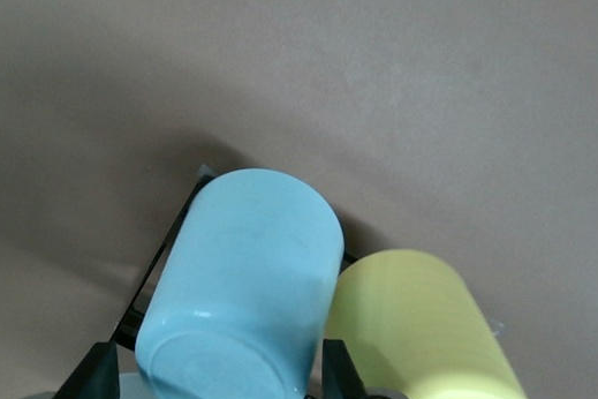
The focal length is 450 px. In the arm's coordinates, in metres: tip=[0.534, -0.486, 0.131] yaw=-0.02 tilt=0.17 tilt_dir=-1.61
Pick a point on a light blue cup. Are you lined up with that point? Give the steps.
Light blue cup: pixel (240, 288)
Where the gripper would land: (221, 357)
Offset right in the picture ~ 0.008 m
Offset up in the picture ~ 0.033 m
Picture right, in the arm's axes = (cos(yaw), sin(yaw)) = (cos(-0.02), sin(-0.02)) = (1.000, -0.020)
Picture up, in the arm's axes = (-sin(yaw), cos(yaw)) = (0.020, 1.000)
Move = offset right * picture right + offset up * picture up = 0.008 * (1.000, -0.020) + 0.033 * (0.020, 1.000) = (0.009, 0.033) m
Goal = tip + move = (0.534, -0.486) + (0.009, 0.033) = (0.543, -0.453) m
Length of the move = sqrt(0.009**2 + 0.033**2) = 0.034 m
Lined up (within 0.02 m)? 0.034 >= 0.02, so no
